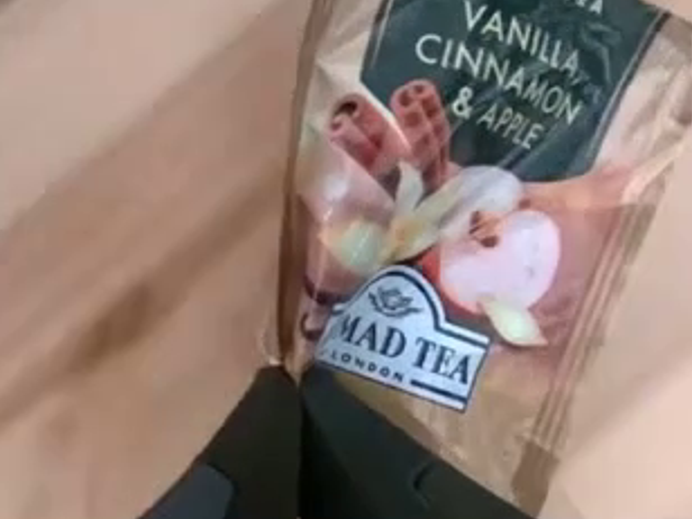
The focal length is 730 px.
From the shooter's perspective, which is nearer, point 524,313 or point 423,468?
point 423,468

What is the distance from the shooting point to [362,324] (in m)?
0.108

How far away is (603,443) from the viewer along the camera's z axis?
13.1 cm

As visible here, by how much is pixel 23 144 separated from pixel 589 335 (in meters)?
0.093

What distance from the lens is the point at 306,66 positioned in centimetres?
10.2

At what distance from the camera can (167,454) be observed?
0.363ft

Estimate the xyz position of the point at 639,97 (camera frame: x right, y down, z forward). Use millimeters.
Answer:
(42, -23, 113)

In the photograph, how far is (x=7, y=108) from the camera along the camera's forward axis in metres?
0.104

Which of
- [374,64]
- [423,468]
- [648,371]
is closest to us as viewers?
[423,468]

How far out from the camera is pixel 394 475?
73 mm

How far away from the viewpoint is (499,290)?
4.41 inches

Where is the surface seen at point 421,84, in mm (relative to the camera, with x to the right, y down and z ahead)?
(10, -24, 104)

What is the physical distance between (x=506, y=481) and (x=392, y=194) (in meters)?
0.049

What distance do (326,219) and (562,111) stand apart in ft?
0.121

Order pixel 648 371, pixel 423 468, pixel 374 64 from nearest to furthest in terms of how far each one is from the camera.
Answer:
pixel 423 468 → pixel 374 64 → pixel 648 371

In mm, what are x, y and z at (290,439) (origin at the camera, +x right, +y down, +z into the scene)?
(-6, 20, 81)

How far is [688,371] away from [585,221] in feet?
0.134

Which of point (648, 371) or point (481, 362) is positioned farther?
point (648, 371)

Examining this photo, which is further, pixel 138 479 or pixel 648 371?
pixel 648 371

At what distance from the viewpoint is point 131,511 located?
10.9 cm

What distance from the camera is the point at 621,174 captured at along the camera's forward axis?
0.114 metres

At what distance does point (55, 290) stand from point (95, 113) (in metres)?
0.028
